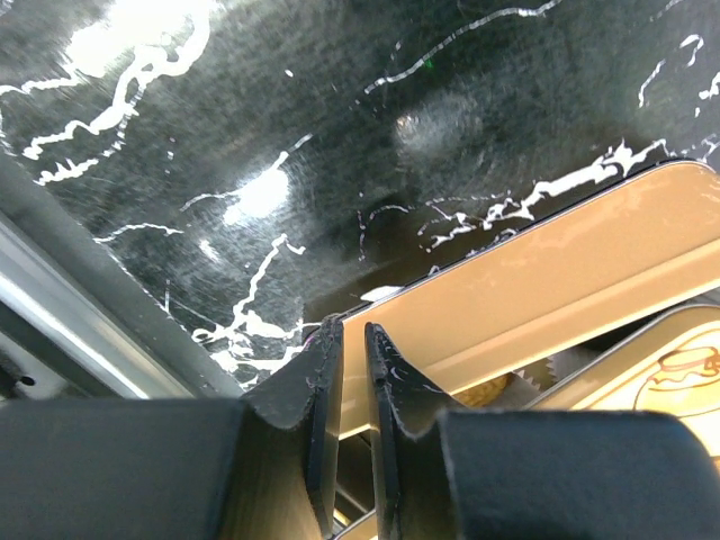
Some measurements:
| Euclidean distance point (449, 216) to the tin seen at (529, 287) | 4 cm |
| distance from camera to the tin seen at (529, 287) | 14 cm |
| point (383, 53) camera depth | 13 cm |
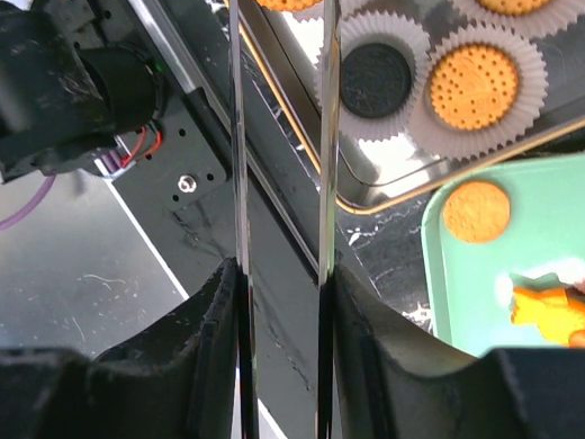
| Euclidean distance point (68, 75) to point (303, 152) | 16 cm |
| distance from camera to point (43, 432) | 3 cm |
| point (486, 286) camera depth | 31 cm |
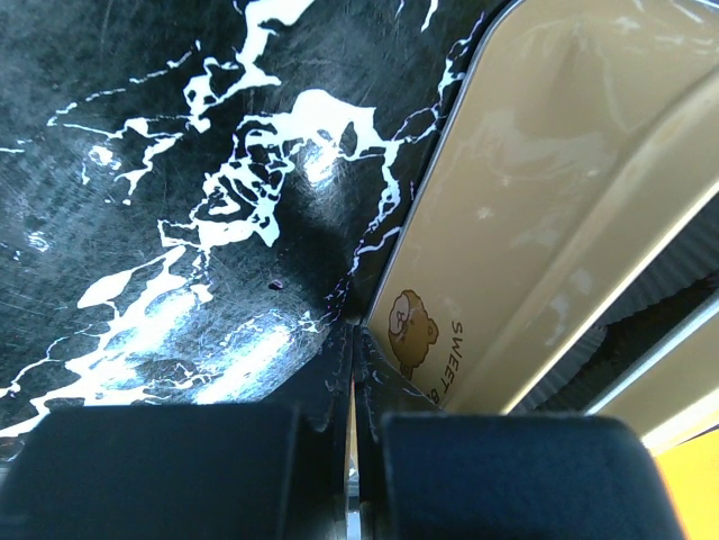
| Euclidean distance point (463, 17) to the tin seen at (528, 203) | 4 cm |
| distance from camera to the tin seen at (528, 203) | 9 cm |
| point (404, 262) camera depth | 12 cm |
